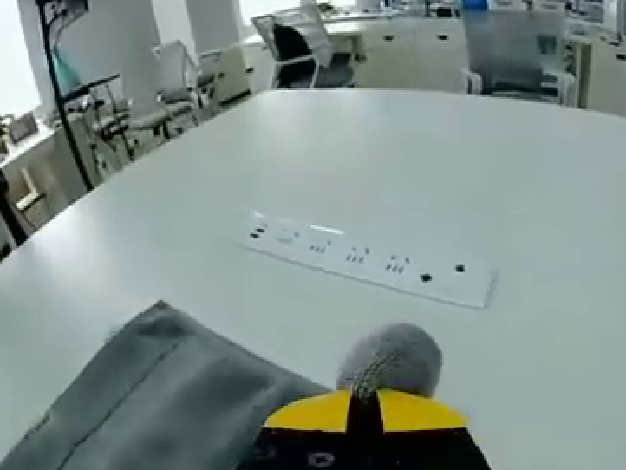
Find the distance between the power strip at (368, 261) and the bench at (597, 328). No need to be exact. Approx. 9in
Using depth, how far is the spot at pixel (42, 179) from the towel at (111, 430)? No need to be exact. Approx. 126in
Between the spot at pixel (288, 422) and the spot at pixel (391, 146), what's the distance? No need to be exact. Approx. 20in
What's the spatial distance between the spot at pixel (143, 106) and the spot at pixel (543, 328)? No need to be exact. Approx. 137in
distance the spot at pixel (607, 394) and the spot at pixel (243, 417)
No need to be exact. Approx. 10in
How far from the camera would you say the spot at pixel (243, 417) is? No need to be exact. Approx. 9in
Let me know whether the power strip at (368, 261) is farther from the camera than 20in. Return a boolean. False
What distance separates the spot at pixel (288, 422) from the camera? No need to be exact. Approx. 4in
